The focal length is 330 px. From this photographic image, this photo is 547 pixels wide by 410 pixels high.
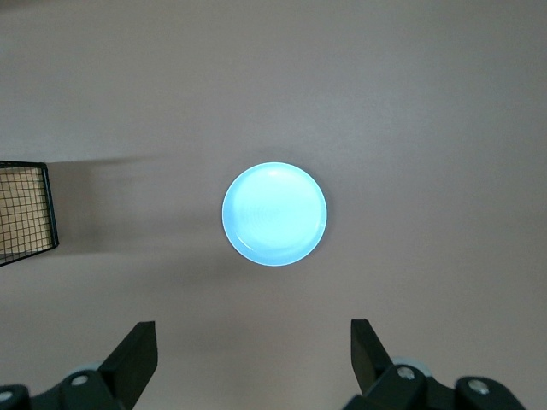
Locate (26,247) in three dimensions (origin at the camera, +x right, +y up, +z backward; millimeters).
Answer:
(-439, -72, -578)

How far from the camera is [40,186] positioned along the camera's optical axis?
23.47 inches

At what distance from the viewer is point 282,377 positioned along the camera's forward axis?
634mm

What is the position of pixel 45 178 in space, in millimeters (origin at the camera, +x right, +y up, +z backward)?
(-423, 51, -603)

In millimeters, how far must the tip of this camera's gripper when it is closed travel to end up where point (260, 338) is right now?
502

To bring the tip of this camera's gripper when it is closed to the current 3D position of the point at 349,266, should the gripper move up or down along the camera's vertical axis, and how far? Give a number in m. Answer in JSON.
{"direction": "down", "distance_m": 0.050}

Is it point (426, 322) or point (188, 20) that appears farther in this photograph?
point (426, 322)

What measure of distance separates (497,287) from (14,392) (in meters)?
0.704

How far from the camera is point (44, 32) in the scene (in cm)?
58.1

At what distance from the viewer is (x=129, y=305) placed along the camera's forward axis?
2.066 feet

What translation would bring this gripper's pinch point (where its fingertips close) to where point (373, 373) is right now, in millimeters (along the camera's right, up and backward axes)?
(45, 1, 50)

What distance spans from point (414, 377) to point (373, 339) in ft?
0.091

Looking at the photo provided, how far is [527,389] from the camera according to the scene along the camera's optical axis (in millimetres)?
619

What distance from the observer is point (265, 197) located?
1.961ft

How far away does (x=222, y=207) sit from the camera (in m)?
0.601

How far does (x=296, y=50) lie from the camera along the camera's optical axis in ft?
1.868

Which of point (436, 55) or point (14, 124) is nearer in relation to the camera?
point (436, 55)

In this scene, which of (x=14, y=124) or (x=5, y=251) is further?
(x=14, y=124)

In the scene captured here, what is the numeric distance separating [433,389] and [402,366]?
0.035 feet

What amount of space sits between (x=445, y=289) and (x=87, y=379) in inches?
24.86

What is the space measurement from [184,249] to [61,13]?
1.545 feet

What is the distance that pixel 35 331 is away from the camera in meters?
0.642

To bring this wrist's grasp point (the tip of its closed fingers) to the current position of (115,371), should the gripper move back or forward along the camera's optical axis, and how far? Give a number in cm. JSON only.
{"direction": "back", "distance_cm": 5.1}

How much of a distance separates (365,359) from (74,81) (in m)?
0.672

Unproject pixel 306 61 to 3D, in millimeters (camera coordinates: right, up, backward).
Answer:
(53, 250, -571)
